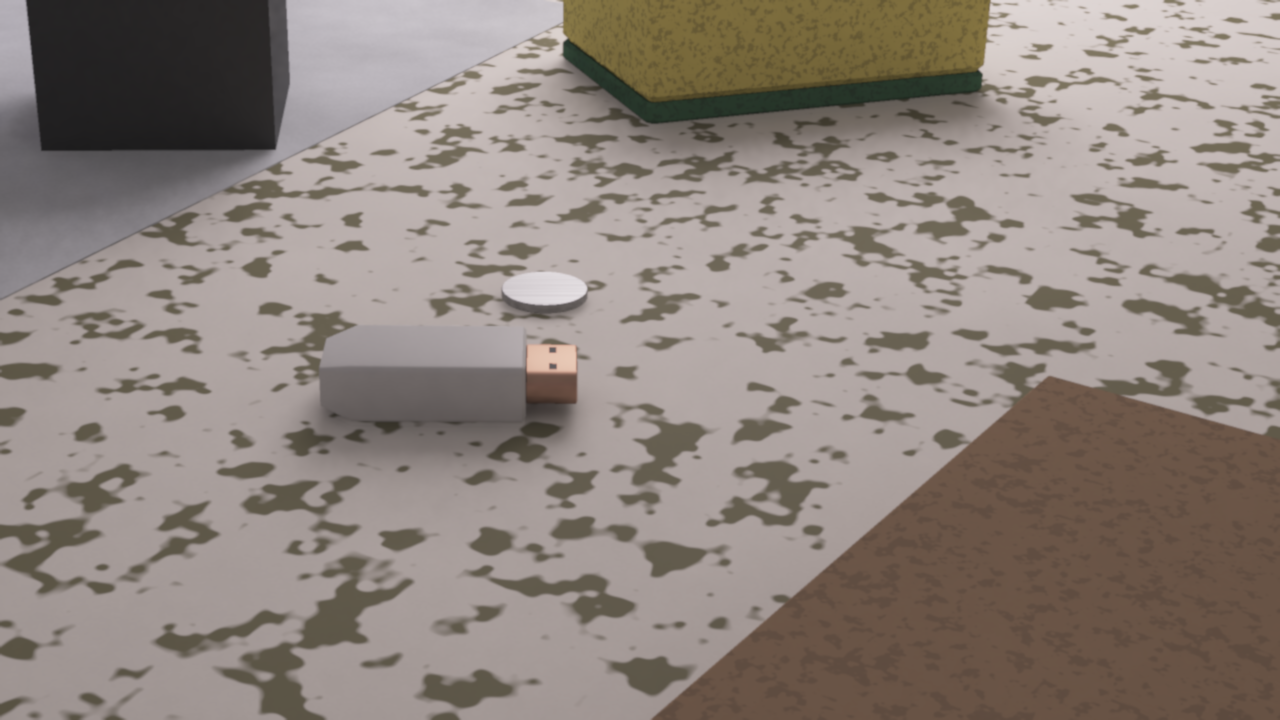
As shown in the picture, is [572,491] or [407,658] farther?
[572,491]

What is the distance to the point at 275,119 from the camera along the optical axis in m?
0.508

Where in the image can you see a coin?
(544, 292)

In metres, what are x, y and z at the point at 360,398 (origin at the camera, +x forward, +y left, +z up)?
(0.367, 0.052, -0.007)

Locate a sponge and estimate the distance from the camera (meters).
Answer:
[773, 53], 0.542 meters

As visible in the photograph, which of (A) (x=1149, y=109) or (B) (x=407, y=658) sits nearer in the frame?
(B) (x=407, y=658)

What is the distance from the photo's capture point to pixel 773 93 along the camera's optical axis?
1.798ft

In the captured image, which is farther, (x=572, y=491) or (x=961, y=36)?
(x=961, y=36)

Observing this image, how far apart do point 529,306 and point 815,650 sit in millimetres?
168

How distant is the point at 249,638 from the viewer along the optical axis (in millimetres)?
302

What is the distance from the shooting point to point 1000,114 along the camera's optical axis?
0.555 metres

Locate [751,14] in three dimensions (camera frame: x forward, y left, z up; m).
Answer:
(0.535, -0.030, 0.094)

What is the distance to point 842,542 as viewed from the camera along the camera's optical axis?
1.097ft

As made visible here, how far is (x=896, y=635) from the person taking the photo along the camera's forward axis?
269 mm

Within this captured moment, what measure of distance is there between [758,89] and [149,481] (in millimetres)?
252

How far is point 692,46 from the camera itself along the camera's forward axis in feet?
1.745

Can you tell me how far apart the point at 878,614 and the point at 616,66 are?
0.304 metres

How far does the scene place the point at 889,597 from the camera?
27.8cm
